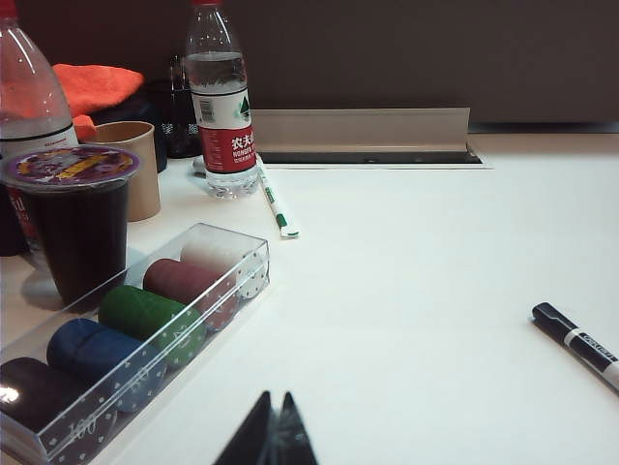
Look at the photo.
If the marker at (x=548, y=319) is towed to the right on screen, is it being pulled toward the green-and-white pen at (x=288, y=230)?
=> No
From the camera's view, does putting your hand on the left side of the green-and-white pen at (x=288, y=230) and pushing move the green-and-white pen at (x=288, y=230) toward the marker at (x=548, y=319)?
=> Yes
